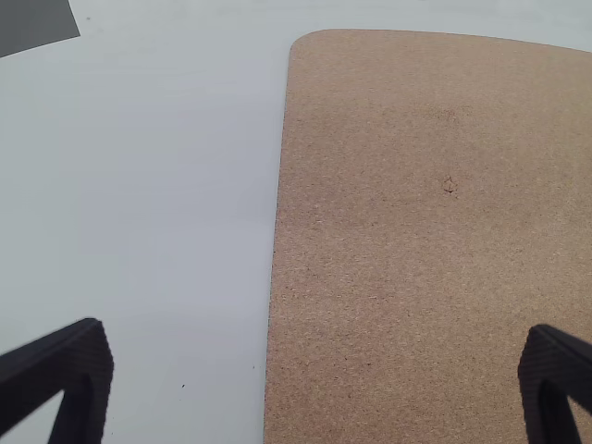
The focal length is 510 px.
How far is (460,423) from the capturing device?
269 mm

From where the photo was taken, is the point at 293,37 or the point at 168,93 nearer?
the point at 168,93

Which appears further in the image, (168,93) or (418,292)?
(168,93)

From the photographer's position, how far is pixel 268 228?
1.132ft

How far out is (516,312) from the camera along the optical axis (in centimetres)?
30.4

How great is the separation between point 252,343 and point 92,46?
384 millimetres

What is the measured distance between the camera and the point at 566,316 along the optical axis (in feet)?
0.98

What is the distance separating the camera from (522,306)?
12.05 inches

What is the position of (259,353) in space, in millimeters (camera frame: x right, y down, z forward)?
(-36, 74, 299)

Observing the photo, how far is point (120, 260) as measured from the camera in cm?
33.5

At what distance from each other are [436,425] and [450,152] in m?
0.20

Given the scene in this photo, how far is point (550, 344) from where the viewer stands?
86mm

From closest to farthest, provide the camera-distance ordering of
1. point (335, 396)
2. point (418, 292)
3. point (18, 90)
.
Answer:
point (335, 396)
point (418, 292)
point (18, 90)

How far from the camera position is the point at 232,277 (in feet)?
1.07

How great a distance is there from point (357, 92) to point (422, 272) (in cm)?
17.1

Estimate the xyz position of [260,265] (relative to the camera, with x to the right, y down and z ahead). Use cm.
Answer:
(-3.8, 2.2, 33.1)

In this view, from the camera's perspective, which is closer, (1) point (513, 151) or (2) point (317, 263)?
(2) point (317, 263)

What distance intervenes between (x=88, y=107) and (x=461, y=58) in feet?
1.15

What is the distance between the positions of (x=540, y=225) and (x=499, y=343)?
0.322 feet

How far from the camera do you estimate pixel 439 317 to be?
1.003 feet

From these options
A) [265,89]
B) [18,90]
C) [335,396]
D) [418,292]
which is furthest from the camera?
[18,90]

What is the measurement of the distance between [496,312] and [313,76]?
249 mm

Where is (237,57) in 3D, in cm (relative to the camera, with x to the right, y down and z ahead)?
(-7.6, -16.0, 44.3)
